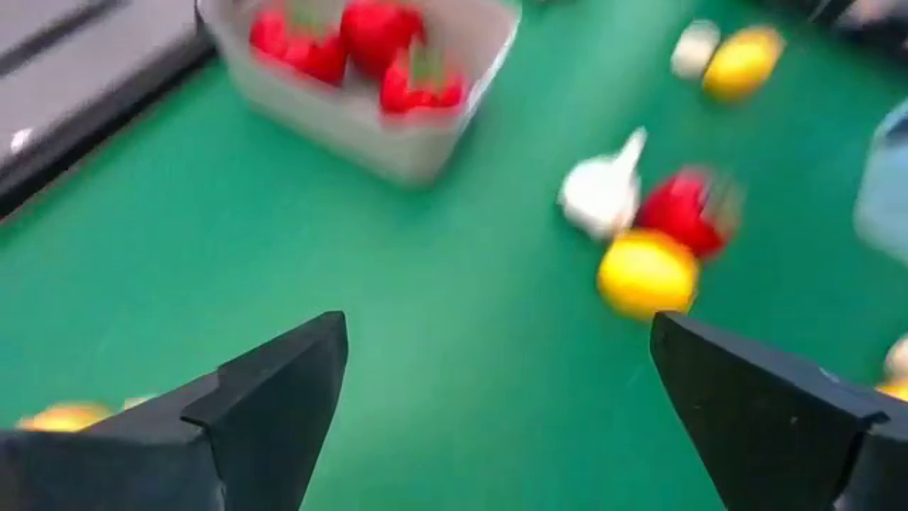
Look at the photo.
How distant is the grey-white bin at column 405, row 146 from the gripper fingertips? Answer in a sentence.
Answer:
From the fingertips, the distance to the grey-white bin at column 405, row 146 comes to 236 millimetres.
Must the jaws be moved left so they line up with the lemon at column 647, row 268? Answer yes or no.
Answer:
No.
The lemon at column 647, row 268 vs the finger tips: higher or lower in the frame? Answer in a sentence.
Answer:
In the frame, the lemon at column 647, row 268 appears higher than the finger tips.
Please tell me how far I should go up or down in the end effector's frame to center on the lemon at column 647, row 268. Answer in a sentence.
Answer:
The gripper's vertical error to the lemon at column 647, row 268, expressed in its own frame, is 60 millimetres down.
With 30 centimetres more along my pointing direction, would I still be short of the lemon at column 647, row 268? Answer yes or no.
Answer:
No.
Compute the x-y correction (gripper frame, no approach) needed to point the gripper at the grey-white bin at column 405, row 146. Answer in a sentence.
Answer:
The sideways and vertical offset from the gripper's axis to the grey-white bin at column 405, row 146 is 48 millimetres to the left and 20 millimetres up.
